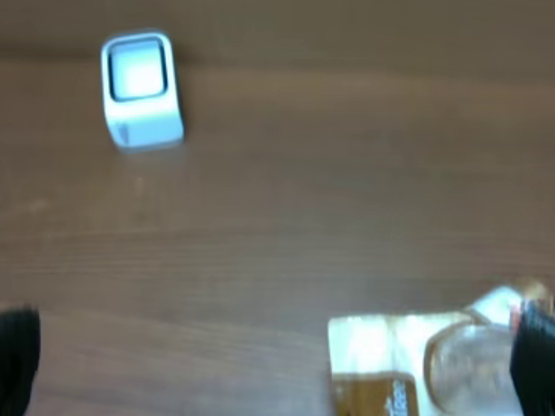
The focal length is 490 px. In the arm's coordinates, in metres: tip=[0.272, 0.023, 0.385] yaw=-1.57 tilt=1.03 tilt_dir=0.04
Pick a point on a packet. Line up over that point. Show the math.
Packet: at (420, 364)
Spot straight below the gripper: below the picture
Offset right in the picture ≈ 0.101 m
Offset up in the picture ≈ 0.061 m
Picture right, in the arm's axes = (cos(yaw), sin(yaw)) = (cos(-1.57), sin(-1.57)) = (0.001, -1.000)
Picture up, in the arm's axes = (-sin(yaw), cos(yaw)) = (1.000, 0.001)
Move = offset right · picture right + offset up · picture up = 0.101 · (0.001, -1.000) + 0.061 · (1.000, 0.001) = (0.061, -0.101) m
Goal = tip + move = (0.272, 0.023) + (0.061, -0.101) = (0.333, -0.078) m
Distance to move = √(0.061² + (-0.101)²) = 0.118 m
Lined up already (within 0.02 m)? 0.118 ≥ 0.02, so no
